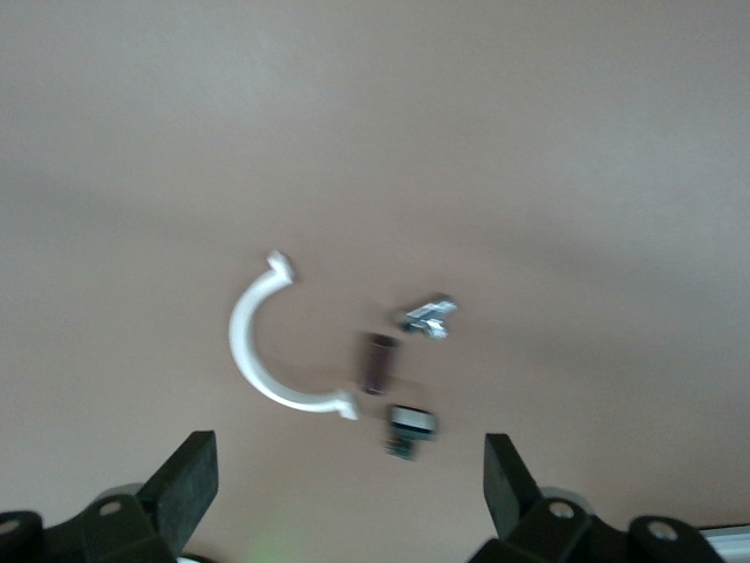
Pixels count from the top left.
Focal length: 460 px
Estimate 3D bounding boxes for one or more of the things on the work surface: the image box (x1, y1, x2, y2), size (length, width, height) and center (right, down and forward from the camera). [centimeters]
1. white curved plastic handle: [229, 250, 357, 420]; [20.0, 10.1, 2.2]; [-10.2, 7.4, 50.0] cm
2. shiny silver metal part: [397, 294, 457, 339]; [5.2, 4.6, 1.7]; [5.5, 3.3, 48.4] cm
3. dark brown cylinder: [362, 334, 398, 394]; [5.9, 3.2, 2.7]; [0.3, 8.8, 49.7] cm

